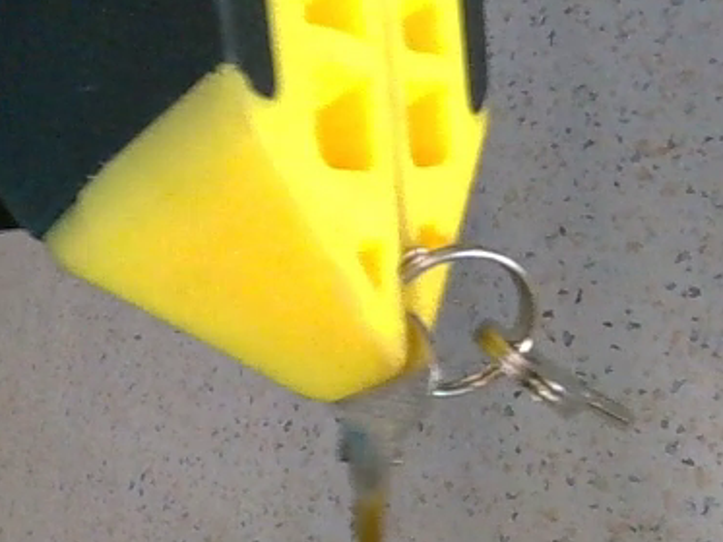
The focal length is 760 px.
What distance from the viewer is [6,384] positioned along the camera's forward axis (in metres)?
0.462

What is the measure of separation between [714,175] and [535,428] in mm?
80

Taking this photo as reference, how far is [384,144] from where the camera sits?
0.265 ft

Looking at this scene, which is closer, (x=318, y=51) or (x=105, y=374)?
(x=318, y=51)

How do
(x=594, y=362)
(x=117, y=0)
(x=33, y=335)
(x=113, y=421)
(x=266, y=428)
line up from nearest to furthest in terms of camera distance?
(x=117, y=0)
(x=594, y=362)
(x=266, y=428)
(x=113, y=421)
(x=33, y=335)

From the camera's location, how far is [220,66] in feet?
0.207

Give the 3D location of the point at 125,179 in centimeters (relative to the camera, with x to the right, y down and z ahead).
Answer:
(-2.3, -0.9, 7.2)

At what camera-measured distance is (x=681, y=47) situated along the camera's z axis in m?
0.211

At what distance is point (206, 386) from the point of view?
0.316 meters

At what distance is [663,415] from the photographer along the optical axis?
184 mm

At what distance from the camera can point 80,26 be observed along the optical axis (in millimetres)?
72

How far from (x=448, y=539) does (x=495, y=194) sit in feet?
0.347

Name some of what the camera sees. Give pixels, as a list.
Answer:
- key (369, 539)

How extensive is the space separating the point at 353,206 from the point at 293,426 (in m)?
0.209

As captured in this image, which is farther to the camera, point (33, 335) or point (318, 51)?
point (33, 335)

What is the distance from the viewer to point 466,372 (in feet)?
0.747

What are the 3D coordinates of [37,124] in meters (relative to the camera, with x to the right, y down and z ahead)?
(-0.034, -0.015, 0.078)

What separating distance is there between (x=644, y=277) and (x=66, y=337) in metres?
0.329
